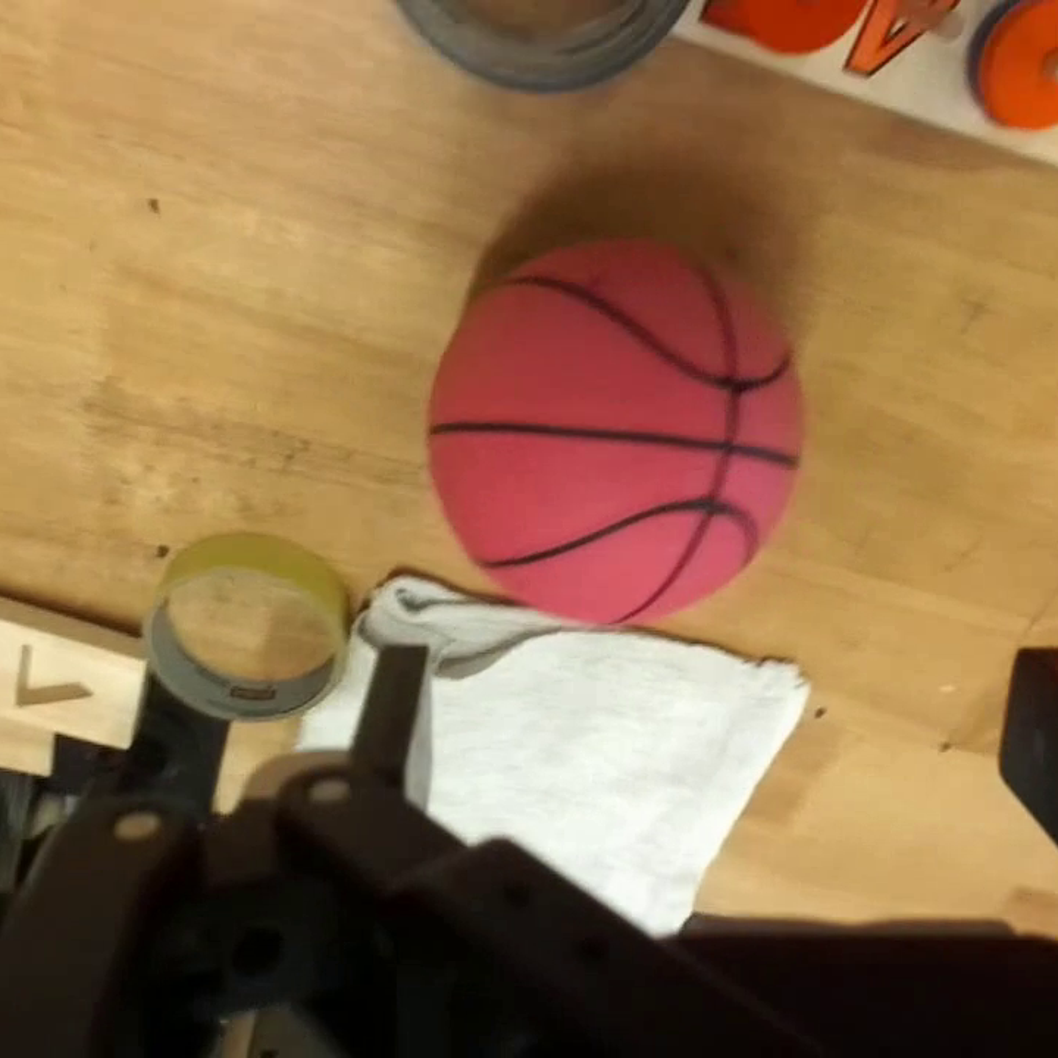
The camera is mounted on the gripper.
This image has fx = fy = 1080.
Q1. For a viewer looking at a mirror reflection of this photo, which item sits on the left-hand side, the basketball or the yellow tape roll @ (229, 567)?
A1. the basketball

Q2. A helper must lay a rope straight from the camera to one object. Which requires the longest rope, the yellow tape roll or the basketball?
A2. the yellow tape roll

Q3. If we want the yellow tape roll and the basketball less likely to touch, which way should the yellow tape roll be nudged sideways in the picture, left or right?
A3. left

